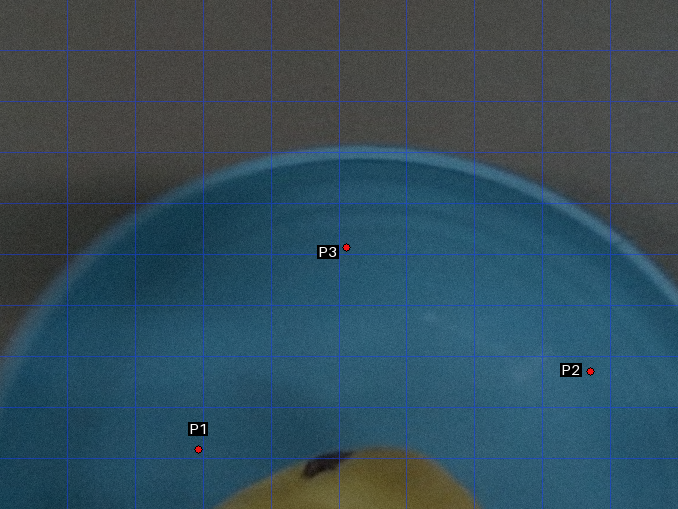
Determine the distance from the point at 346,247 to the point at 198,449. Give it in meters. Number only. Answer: 0.066
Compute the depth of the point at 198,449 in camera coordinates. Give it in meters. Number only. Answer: 0.236
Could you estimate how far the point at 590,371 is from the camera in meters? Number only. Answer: 0.219
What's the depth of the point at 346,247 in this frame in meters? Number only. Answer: 0.224
